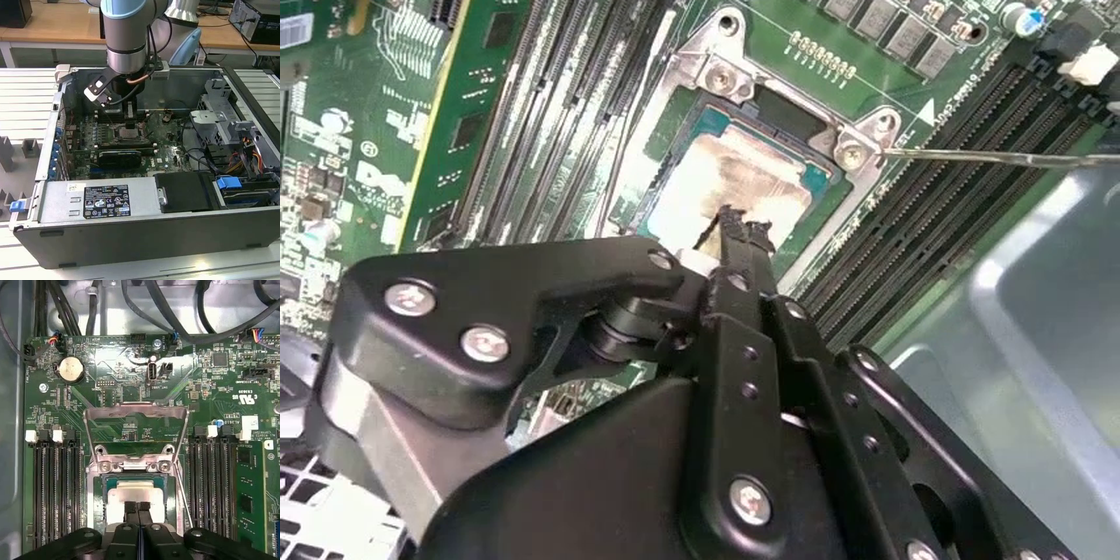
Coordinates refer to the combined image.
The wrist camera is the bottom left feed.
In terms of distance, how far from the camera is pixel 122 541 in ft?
0.323

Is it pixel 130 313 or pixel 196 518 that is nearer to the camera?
pixel 196 518

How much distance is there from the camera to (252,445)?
0.166 metres

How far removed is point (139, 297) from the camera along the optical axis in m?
0.210

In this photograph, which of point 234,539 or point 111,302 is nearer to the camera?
point 234,539

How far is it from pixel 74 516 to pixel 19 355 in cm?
13.6

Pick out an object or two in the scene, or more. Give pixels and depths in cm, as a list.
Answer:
- motherboard (219, 396): 19.4 cm
- coin cell battery (71, 369): 18.3 cm

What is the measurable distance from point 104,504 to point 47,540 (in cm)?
5.3

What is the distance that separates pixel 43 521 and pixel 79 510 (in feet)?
0.098

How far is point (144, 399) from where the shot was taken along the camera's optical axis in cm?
19.0

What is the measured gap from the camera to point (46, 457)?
0.588 feet

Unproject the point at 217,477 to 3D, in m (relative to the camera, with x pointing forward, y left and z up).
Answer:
(0.185, -0.060, -0.046)

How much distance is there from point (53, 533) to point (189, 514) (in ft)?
0.355

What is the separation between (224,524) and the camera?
18.4cm

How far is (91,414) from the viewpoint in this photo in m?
0.175

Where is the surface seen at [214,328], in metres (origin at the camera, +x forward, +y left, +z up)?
(0.211, -0.066, 0.082)

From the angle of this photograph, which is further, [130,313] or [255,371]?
[130,313]

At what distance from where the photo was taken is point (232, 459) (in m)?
0.185
